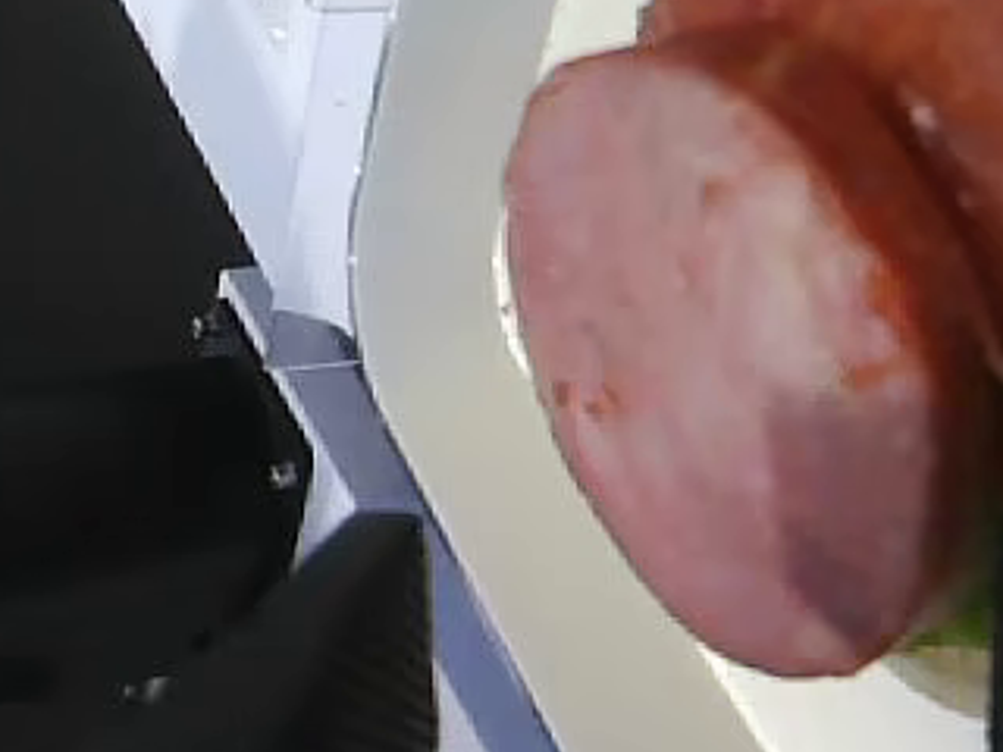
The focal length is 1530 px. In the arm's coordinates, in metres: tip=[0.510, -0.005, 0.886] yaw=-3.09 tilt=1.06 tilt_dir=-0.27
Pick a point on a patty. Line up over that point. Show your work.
Patty: at (756, 336)
Spot straight below the gripper: (862, 600)
Offset right in the image ≈ -0.008 m
Offset up in the image ≈ 0.021 m
Image right, in the arm's axes = (cos(yaw), sin(yaw)) = (cos(-3.09), sin(-3.09)) = (-0.999, -0.052)
Image up, in the arm's axes = (-sin(yaw), cos(yaw)) = (0.052, -0.999)
Move = offset right × image right + offset up × image up = -0.008 × (-0.999, -0.052) + 0.021 × (0.052, -0.999) = (0.009, -0.021) m
Goal = tip + move = (0.510, -0.005) + (0.009, -0.021) = (0.519, -0.026) m
Distance to move = √(0.009² + (-0.021)²) = 0.023 m
Lined up before moving (within 0.02 m)? 0.023 ≥ 0.02, so no
